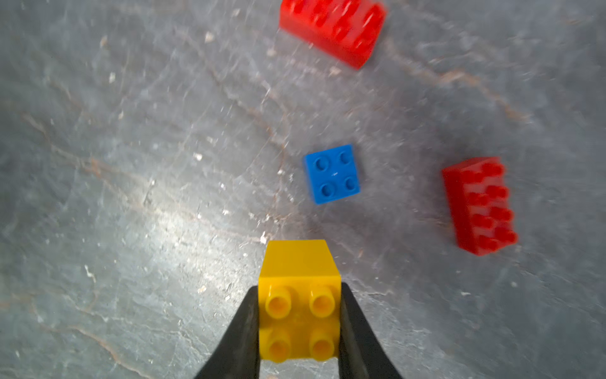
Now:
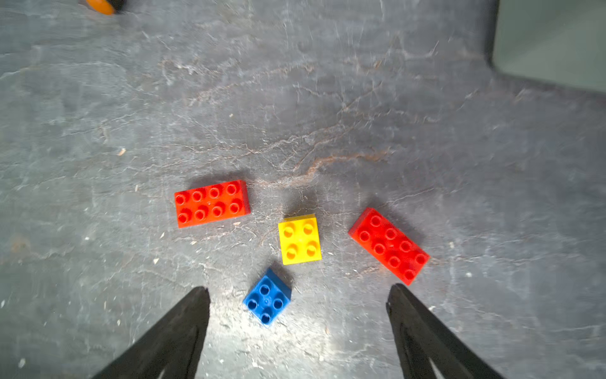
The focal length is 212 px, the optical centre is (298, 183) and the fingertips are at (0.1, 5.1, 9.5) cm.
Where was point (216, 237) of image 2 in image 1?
[301, 68]
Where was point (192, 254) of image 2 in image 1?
[262, 65]
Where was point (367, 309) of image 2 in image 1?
[411, 257]
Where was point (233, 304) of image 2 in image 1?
[276, 158]
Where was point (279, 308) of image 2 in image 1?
[349, 190]
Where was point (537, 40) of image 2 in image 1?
out of view
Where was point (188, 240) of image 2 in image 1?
[266, 45]
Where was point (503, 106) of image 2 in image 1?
out of view
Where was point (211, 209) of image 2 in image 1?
[325, 28]
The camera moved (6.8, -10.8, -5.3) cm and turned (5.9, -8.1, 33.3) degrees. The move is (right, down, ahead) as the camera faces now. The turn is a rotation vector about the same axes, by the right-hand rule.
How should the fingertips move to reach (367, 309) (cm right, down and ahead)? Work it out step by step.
Same point in image 1: (411, 257)
Lens distortion: small
Without the rotation = (411, 257) rotated by (-5.9, 8.1, -33.3) degrees = (488, 196)
Parallax in x = 488 - 367 = 121 px
Pixels from centre = 488 - 298 = 190 px
Depth = (focal length * move right - pixels from centre * move ahead) / parallax = (212 * 6.8 - 190 * (-5.3)) / 121 = (1441.6 - (-1007)) / 121 = 2448.6 / 121 = 20.2 cm
Right of the camera ≈ 6.6 cm
Down from the camera ≈ 11.2 cm
From the fingertips = (right, down, depth) - fingertips = (6.6, 11.2, 20.2) - (0.1, 5.1, 9.5) = (6.5, 6.1, 10.7) cm
Would the fingertips close on that exact spot? no
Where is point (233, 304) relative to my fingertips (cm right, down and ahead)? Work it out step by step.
Same point in image 1: (276, 158)
Lens distortion: small, but non-square pixels can throw off triangulation
Depth ≈ 21.0 cm
Right of the camera ≈ -6.5 cm
Down from the camera ≈ 11.2 cm
From the fingertips = (right, down, depth) - fingertips = (-6.5, 11.2, 21.0) - (0.1, 5.1, 9.5) = (-6.6, 6.1, 11.5) cm
Would the fingertips close on that exact spot? no
